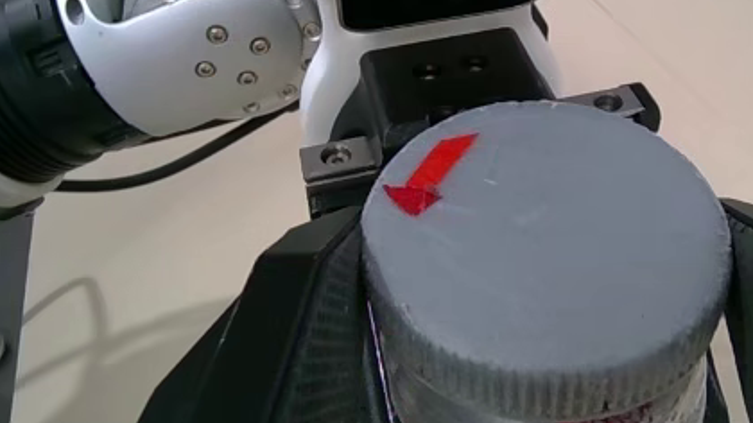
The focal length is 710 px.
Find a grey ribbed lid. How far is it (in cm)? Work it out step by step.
Position in the image: (556, 289)
Edges: (364, 261), (728, 261)
Apparent size = 728 − 364 = 364 px
Physical size ≈ 4.5 cm
Depth = focal length × physical size / apparent size = 710 × 4.5 / 364 = 8.8 cm
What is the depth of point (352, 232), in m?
0.09
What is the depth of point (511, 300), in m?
0.08
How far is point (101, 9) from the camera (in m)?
0.18
